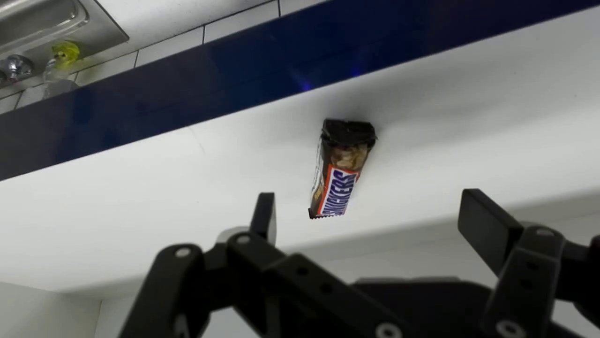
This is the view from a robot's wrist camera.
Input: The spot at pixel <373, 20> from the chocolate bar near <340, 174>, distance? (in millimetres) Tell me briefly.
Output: The distance is about 95mm.
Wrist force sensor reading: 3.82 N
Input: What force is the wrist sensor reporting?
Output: The wrist sensor is reporting 3.82 N.
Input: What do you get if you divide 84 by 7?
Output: Dividing 84 by 7 gives 12.
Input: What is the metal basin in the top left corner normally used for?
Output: Washing things
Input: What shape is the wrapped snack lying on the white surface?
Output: Long and roughly rectangular
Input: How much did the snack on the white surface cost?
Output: I can't tell its price from the photo.
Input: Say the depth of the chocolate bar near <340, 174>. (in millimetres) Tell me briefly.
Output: It's 218mm away.
